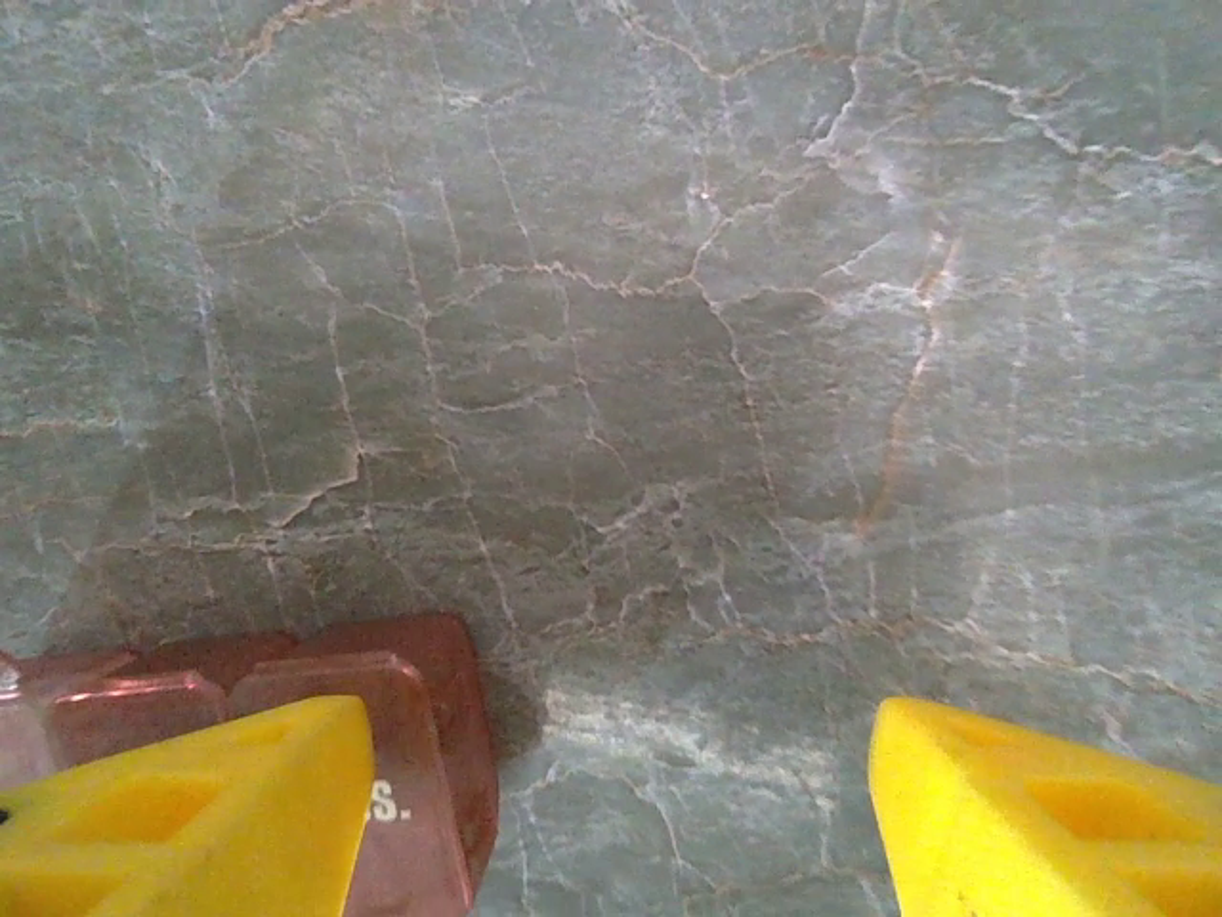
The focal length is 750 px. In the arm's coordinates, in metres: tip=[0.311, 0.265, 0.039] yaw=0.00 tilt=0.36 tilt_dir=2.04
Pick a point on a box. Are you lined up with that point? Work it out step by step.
Box: at (411, 738)
Where the gripper would land: (644, 661)
Offset right in the picture ~ -0.027 m
Offset up in the picture ~ -0.002 m
Picture right, in the arm's axes = (cos(yaw), sin(yaw)) = (cos(0.00), sin(0.00)) = (1.000, 0.000)
Picture up, in the arm's axes = (-sin(yaw), cos(yaw)) = (0.000, 1.000)
Move = offset right * picture right + offset up * picture up = -0.027 * (1.000, 0.000) + (-0.002) * (0.000, 1.000) = (-0.027, -0.002) m
New position = tip + move = (0.311, 0.265) + (-0.027, -0.002) = (0.284, 0.263) m
Distance to move = sqrt((-0.027)**2 + (-0.002)**2) = 0.027 m
Lined up (within 0.02 m)? 0.027 >= 0.02, so no
